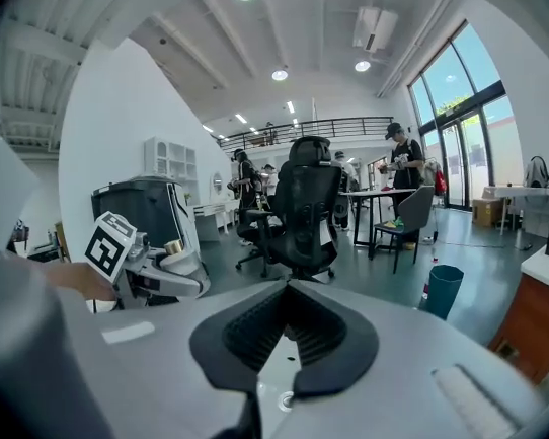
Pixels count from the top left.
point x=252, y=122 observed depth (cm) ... 526.0
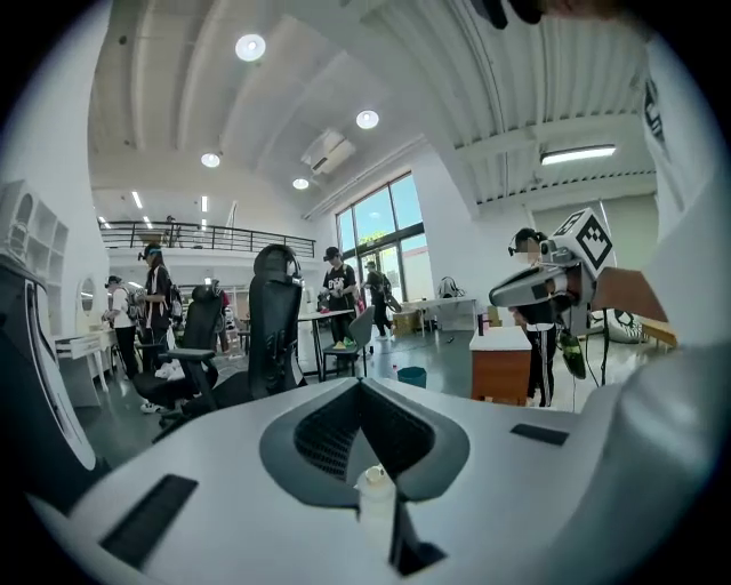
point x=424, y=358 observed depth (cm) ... 213.9
